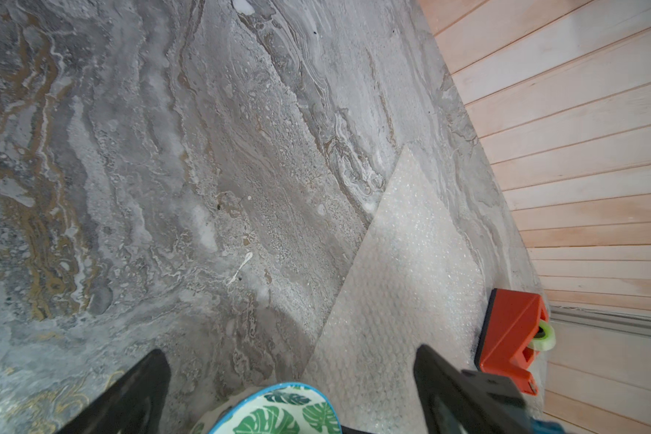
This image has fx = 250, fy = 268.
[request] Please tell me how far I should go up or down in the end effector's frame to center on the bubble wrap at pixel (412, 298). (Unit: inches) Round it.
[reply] Down 5 inches
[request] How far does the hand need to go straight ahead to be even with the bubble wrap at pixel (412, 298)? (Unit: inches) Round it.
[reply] Approximately 7 inches
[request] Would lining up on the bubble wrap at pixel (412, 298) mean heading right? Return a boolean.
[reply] True
